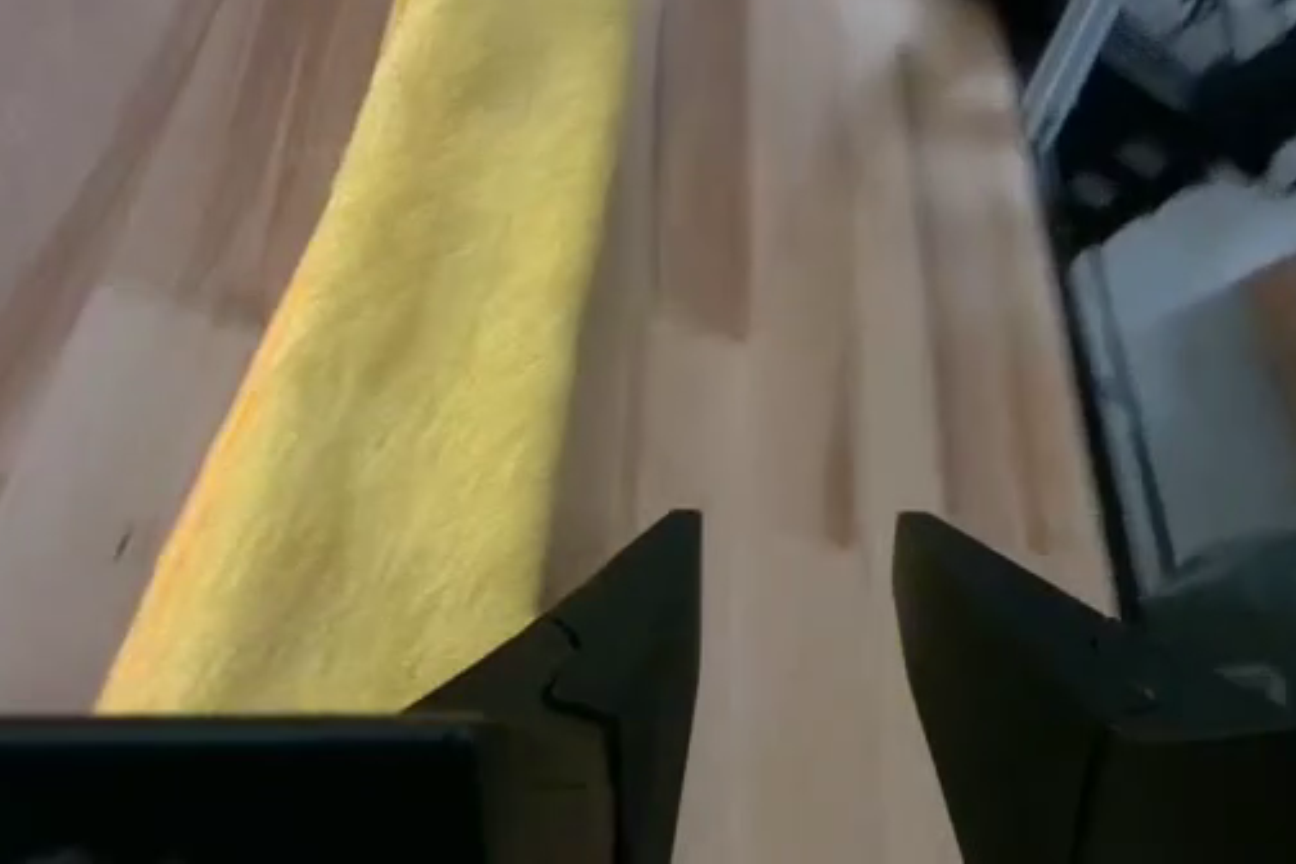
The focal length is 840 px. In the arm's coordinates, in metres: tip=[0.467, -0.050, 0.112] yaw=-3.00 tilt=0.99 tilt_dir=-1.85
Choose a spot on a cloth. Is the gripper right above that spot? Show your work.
Cloth: at (351, 559)
Going straight down, the gripper lands at: (511, 702)
Gap right in the picture: about -0.044 m
Gap up in the picture: about 0.023 m
Picture right, in the arm's axes = (cos(yaw), sin(yaw)) = (cos(-3.00), sin(-3.00)) = (-0.990, -0.141)
Picture up, in the arm's axes = (-sin(yaw), cos(yaw)) = (0.141, -0.990)
Move = gap right * picture right + gap up * picture up = -0.044 * (-0.990, -0.141) + 0.023 * (0.141, -0.990) = (0.047, -0.017) m
Goal = tip + move = (0.467, -0.050) + (0.047, -0.017) = (0.514, -0.067) m
Length of the move = sqrt(0.047^2 + (-0.017)^2) = 0.050 m
Lined up (within 0.02 m)? 0.050 >= 0.02, so no
